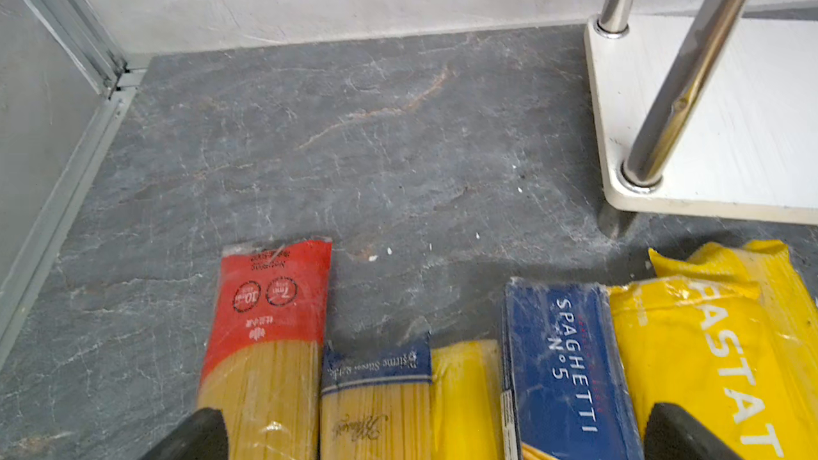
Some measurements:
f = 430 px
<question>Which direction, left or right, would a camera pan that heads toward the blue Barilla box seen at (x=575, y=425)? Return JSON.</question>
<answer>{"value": "right"}</answer>
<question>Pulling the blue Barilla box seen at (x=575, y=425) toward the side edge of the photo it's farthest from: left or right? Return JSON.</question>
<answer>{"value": "left"}</answer>
